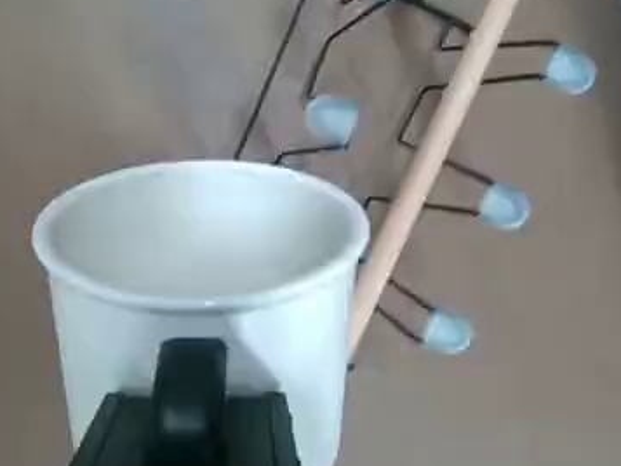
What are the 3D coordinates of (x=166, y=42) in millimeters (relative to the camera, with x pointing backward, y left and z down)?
(-458, 101, -133)

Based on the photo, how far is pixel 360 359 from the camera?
20.84 inches

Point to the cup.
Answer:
(207, 289)

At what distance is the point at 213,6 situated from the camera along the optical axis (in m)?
0.46

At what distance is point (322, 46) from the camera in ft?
1.58

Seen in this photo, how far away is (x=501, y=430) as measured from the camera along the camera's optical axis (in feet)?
1.86

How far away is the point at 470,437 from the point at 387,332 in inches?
4.62

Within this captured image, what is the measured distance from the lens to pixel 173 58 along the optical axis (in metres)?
0.46

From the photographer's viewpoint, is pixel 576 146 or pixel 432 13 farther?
pixel 576 146

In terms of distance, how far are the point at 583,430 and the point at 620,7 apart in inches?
13.33

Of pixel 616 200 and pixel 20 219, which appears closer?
pixel 20 219

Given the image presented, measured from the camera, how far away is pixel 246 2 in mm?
466

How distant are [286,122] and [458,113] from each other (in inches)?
7.29

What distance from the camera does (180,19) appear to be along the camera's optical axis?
458 mm

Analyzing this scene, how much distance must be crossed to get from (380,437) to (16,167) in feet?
1.13

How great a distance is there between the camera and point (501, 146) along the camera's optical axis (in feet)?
1.73

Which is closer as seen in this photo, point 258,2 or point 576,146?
point 258,2

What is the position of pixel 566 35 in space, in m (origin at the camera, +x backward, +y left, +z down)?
(-0.523, -0.190, -0.149)
